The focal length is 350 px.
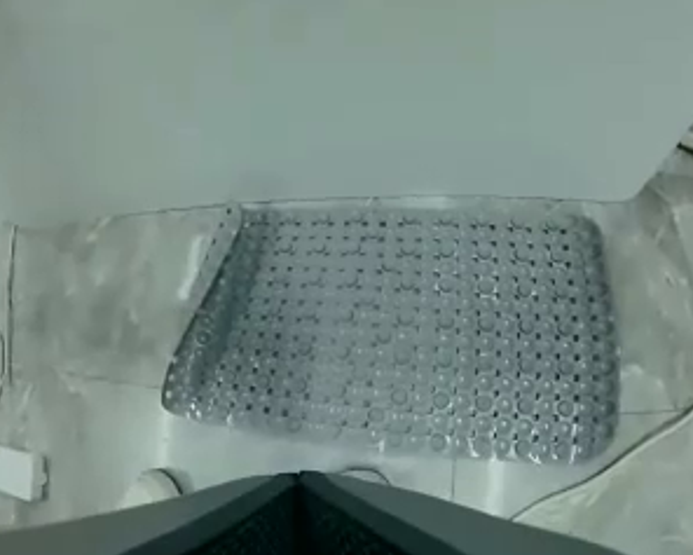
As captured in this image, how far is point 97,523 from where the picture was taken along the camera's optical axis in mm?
57

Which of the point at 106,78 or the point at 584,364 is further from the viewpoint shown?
the point at 584,364

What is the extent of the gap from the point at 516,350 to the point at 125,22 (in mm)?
606

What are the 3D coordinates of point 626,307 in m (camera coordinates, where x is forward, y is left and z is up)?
(0.459, -0.414, -0.038)

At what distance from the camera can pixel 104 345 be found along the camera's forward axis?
0.55 metres

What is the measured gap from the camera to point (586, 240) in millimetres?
494

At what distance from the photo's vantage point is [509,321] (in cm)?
47.3

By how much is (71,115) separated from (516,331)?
69.3cm

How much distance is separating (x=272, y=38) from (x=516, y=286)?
17.22 inches

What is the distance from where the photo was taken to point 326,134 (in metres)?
0.46

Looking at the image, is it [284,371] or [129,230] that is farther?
[129,230]

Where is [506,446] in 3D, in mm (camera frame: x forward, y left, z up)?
(413, -211, -213)

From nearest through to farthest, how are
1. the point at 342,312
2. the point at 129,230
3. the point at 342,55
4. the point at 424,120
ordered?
the point at 342,55
the point at 424,120
the point at 342,312
the point at 129,230

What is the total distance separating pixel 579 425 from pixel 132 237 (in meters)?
0.82

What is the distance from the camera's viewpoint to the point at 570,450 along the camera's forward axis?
398 mm

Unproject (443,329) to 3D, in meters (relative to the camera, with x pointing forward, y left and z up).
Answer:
(0.481, -0.134, -0.070)

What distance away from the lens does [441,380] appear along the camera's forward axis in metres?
0.46

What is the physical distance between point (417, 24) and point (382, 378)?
0.41 metres

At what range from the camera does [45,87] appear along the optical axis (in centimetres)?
34.1

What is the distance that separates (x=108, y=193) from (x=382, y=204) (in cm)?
51.3

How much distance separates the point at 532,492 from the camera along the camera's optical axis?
388 mm

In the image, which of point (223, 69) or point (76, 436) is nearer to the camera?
point (223, 69)

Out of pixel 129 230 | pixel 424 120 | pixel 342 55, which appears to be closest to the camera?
pixel 342 55
